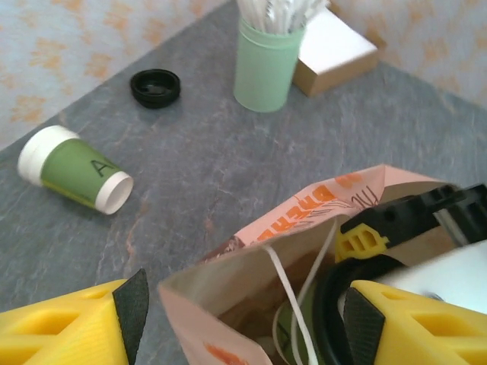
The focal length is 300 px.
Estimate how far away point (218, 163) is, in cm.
49.9
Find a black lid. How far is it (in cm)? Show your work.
Position in the image: (156, 87)
Edges: (131, 88), (180, 88)
Apparent size = 180 - 131 = 49 px
Actual size ≈ 8.6 cm
Depth = focal length · actual size / apparent size = 300 · 8.6 / 49 = 52.7 cm
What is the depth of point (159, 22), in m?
0.617
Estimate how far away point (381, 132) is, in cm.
56.8
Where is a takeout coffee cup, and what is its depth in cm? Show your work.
Position in the image: (56, 161)
Edges: (64, 194), (88, 146)
Apparent size = √((88 - 64)² + (194 - 146)²) = 54 px
Actual size ≈ 7.2 cm
Depth = focal length · actual size / apparent size = 300 · 7.2 / 54 = 40.0 cm
